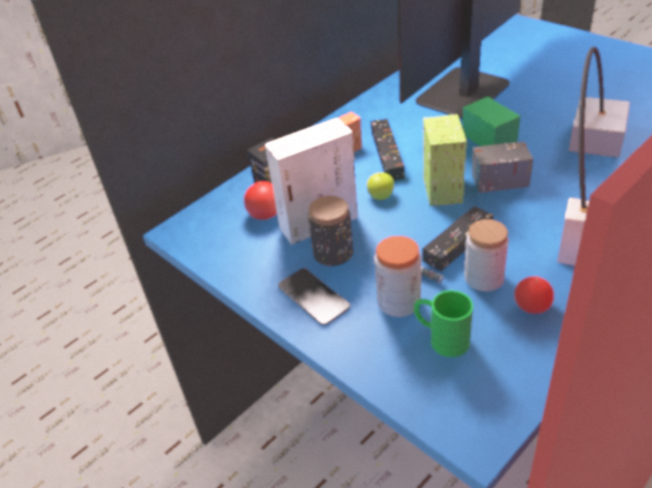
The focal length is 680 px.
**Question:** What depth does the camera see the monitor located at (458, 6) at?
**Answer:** 1.59 m

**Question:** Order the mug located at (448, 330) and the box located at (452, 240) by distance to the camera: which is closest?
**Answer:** the mug

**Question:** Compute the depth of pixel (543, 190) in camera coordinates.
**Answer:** 1.47 m

